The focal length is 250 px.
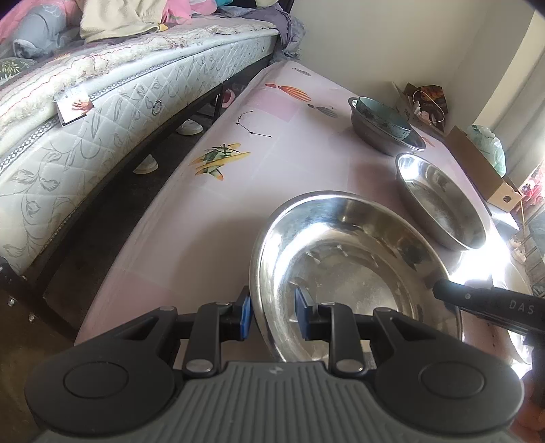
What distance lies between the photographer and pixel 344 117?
462 mm

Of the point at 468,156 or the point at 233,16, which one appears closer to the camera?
the point at 468,156

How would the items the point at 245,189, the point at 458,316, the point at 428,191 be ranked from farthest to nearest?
the point at 428,191 > the point at 245,189 > the point at 458,316

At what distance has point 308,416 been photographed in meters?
0.044

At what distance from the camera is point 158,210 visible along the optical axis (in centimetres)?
20.8

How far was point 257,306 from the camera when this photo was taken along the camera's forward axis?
132 mm

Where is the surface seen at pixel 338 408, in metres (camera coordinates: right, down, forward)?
(0.014, 0.039, 0.045)

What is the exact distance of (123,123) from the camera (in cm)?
43.8

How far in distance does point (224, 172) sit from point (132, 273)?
0.435 feet

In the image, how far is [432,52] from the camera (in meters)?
1.266

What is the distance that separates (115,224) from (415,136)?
83.9cm

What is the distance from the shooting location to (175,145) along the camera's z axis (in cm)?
98.1

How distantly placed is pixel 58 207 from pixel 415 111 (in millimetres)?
1844

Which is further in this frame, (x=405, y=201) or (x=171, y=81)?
(x=171, y=81)

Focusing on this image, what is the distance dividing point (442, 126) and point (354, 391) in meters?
1.892

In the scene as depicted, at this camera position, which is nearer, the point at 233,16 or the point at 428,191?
the point at 428,191

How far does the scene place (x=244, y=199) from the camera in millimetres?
232

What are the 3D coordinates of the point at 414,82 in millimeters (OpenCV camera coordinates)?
(1068, -1152, 1492)

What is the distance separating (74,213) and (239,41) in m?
0.925

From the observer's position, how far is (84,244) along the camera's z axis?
611 millimetres

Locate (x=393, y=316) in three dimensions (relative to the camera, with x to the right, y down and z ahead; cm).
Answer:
(4.5, 3.2, 8.7)

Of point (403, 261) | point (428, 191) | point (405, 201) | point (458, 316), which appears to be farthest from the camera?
point (428, 191)

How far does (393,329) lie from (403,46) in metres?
2.080
